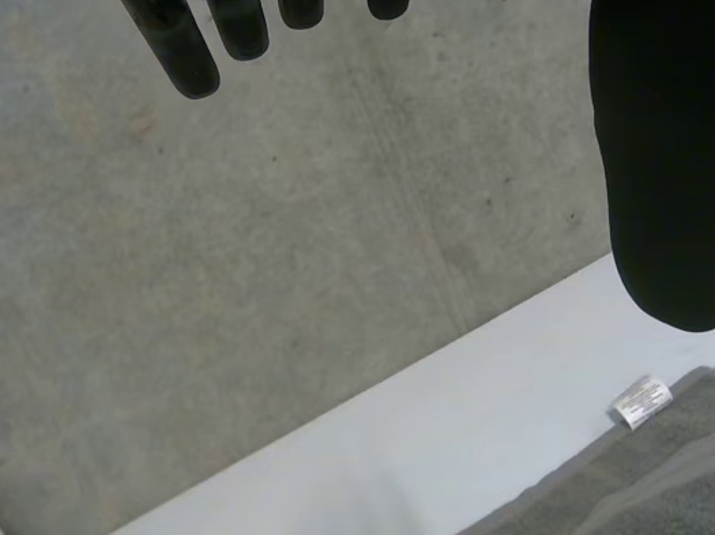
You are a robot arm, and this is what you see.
Would you say the label @ (642, 399) is wider than 2 centimetres? Write 1 for yes and 0 for no.
1
